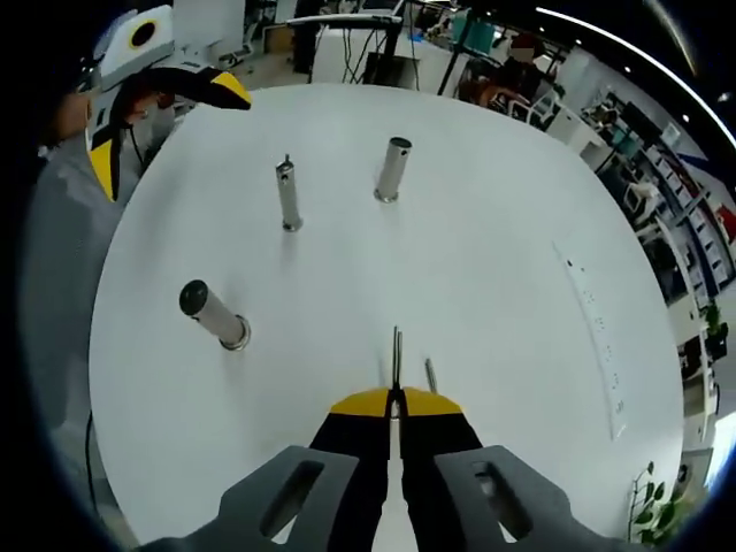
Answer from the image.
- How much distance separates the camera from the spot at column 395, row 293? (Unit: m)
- The spot at column 395, row 293 sits about 0.190 meters away.
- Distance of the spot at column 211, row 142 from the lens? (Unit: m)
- Estimated at 0.239 meters.
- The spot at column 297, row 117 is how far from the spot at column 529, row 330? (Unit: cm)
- Straight line: 40.6 centimeters.
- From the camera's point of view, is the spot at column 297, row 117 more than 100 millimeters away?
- yes
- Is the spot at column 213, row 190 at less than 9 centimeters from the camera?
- no
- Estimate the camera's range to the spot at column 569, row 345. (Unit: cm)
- 20.2 centimeters, roughly.
